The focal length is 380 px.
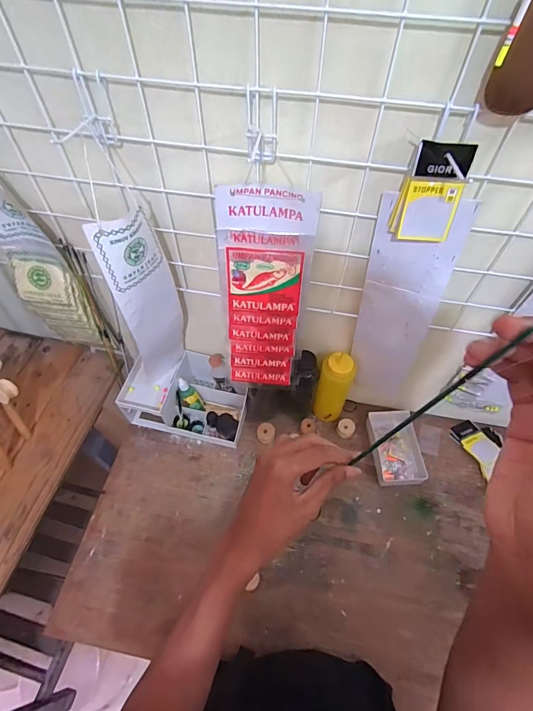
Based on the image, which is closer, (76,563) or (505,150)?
(505,150)

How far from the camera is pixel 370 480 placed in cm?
72.5

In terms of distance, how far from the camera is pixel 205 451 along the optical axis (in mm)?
757

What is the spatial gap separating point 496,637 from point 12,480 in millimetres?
700

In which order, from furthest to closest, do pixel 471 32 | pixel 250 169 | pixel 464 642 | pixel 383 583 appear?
1. pixel 383 583
2. pixel 250 169
3. pixel 471 32
4. pixel 464 642

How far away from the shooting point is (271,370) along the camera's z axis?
2.092 ft

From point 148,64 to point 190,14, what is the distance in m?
0.063

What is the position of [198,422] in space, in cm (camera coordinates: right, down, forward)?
(-14.0, 13.7, 78.1)

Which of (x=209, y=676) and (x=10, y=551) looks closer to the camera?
(x=209, y=676)

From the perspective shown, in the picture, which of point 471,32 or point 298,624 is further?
point 298,624

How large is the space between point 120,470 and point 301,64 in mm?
692

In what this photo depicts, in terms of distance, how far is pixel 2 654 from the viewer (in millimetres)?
850

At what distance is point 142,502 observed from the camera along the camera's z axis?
2.277 ft

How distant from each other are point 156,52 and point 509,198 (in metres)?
0.384

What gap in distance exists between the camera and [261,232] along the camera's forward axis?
0.467m

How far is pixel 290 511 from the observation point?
343 millimetres

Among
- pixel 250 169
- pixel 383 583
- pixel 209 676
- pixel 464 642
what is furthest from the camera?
pixel 383 583

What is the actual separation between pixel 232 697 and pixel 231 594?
24.7cm

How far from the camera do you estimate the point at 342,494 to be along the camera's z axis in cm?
70.9

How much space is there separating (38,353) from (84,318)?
21.1 cm

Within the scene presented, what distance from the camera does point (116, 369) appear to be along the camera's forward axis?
75.4 centimetres

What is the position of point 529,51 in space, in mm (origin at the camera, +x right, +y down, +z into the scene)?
(199, -230, 290)

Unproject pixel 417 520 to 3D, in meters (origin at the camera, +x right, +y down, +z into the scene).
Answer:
(0.272, 0.297, 0.691)
